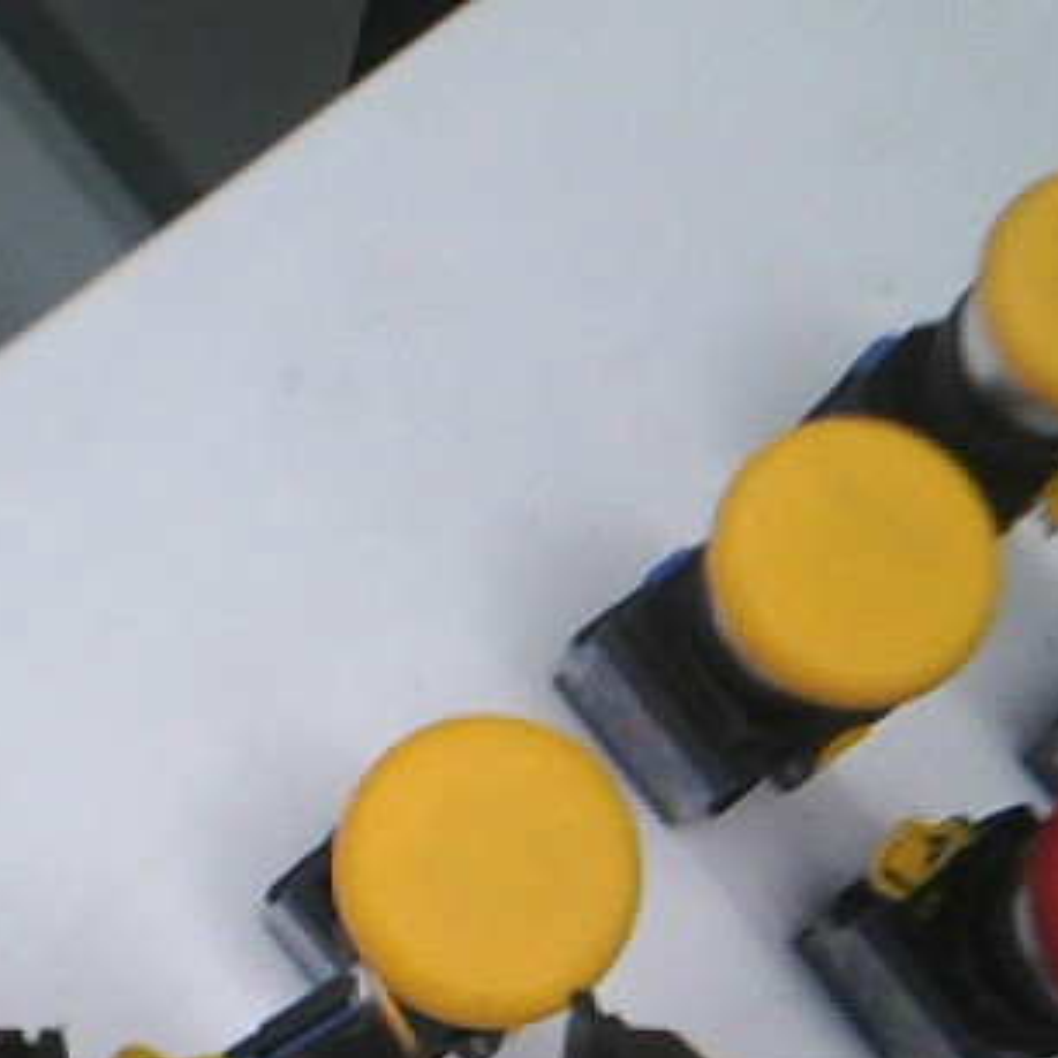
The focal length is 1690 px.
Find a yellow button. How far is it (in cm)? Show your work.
Position in the image: (485, 845)
Opposite edges: (485, 717), (485, 1028)
Size in the image = 1028 - 717 = 311 px
Real size ~ 3.8 cm
Depth = focal length * real size / size in the image = 1690 * 3.8 / 311 = 20.6 cm
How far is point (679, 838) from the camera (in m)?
0.287
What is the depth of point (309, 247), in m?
0.302
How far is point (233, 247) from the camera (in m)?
0.301
